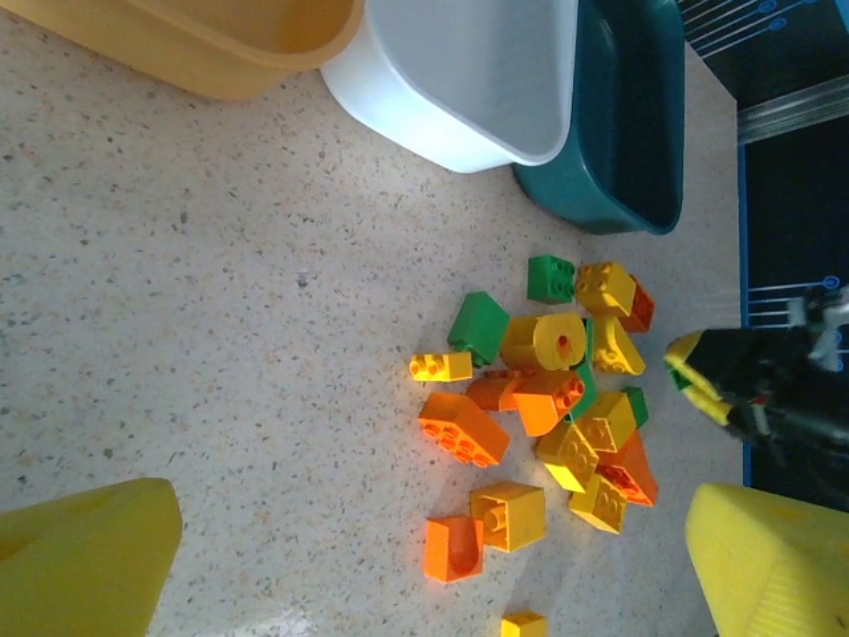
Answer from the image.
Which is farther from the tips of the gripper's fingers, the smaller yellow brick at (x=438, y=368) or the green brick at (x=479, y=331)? the green brick
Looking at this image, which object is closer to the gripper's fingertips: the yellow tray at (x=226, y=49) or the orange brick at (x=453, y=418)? the yellow tray
